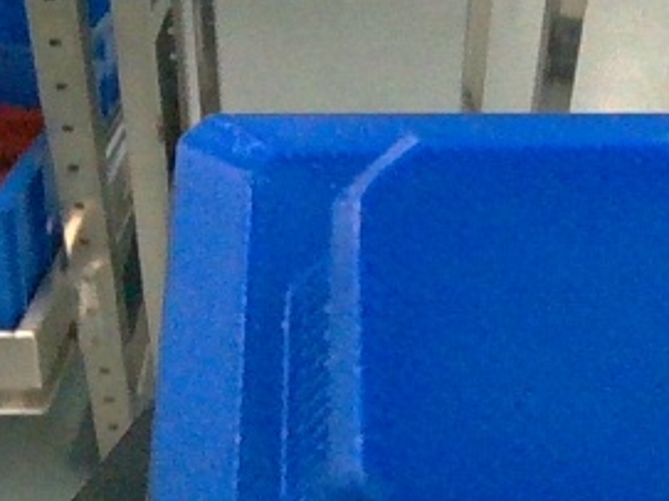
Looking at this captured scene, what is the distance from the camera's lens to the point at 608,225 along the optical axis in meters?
0.067

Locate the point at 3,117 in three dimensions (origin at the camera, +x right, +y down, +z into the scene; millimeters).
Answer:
(-449, -182, 1363)

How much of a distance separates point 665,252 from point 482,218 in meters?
0.013

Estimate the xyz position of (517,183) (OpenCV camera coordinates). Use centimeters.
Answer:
(1.2, -0.4, 6.6)

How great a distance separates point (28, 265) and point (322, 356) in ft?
3.675

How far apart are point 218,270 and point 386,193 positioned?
12 millimetres

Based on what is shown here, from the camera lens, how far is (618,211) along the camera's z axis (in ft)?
0.220

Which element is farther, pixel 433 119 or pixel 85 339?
pixel 85 339

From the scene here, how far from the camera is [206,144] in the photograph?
0.226 feet

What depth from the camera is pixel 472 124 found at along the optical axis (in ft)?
0.229

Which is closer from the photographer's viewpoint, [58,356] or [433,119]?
[433,119]

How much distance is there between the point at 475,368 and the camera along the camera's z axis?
0.206 ft

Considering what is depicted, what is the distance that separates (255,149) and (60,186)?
1.094 metres

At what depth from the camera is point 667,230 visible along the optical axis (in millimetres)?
67

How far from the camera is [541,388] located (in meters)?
0.063

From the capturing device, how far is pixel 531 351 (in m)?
0.064

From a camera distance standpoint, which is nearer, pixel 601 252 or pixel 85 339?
pixel 601 252

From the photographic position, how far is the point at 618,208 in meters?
0.067

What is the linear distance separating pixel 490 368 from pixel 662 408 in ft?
0.037

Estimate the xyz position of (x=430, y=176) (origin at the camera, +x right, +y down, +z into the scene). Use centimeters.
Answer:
(0.6, -0.5, 6.6)

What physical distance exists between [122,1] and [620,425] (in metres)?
1.065
